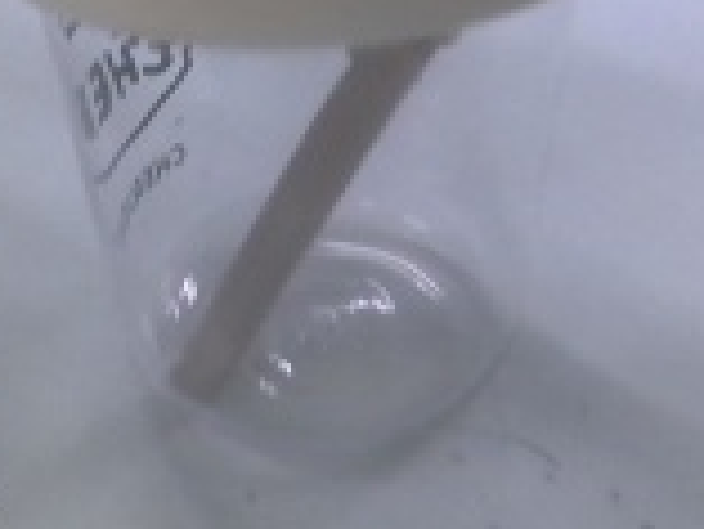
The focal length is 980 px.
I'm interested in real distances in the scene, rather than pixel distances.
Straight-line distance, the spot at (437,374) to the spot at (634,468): 3.7 centimetres.
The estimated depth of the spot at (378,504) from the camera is 15.6 centimetres.
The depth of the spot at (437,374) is 17.7 centimetres.
